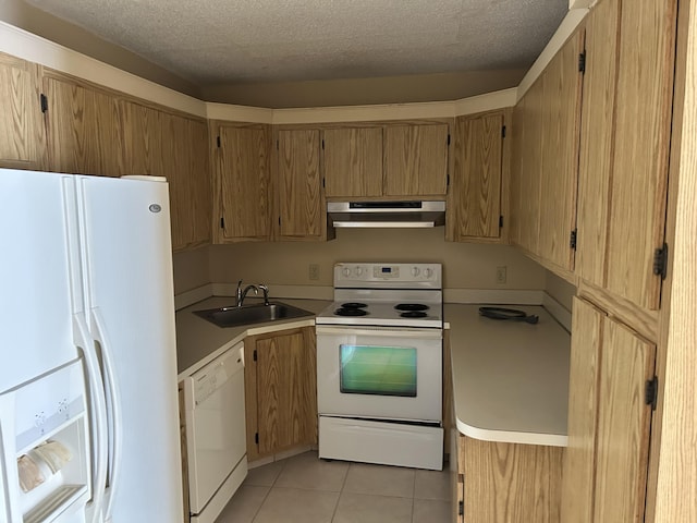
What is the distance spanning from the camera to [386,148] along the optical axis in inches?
123

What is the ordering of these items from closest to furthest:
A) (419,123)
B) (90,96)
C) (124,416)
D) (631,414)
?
(631,414) → (124,416) → (90,96) → (419,123)

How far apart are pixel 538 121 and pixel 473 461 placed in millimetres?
1344

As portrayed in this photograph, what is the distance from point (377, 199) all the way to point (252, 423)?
157 centimetres

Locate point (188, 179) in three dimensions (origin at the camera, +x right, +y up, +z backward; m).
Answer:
(-0.92, 0.48, -2.84)

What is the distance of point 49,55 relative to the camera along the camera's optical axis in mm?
1845

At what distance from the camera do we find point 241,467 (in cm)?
277

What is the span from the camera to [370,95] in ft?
11.0

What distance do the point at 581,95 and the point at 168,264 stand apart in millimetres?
1472

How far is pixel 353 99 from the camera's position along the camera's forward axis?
3383 millimetres

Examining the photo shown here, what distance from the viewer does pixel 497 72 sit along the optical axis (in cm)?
321

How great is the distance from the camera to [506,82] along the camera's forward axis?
3207mm

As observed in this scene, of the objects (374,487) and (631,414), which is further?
(374,487)

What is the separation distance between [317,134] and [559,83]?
1827mm

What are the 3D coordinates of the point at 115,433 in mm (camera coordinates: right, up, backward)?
(-699, -516, -1476)

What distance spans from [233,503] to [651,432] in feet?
7.82

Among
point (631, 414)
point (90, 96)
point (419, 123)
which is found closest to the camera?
point (631, 414)

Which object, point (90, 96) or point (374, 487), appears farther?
point (374, 487)

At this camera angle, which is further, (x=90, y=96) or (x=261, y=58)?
(x=261, y=58)

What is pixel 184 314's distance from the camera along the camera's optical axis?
315cm

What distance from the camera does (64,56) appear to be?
6.30 feet

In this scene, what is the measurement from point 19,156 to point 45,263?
0.68 meters

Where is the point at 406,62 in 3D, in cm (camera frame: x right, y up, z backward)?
(36, 122, -301)
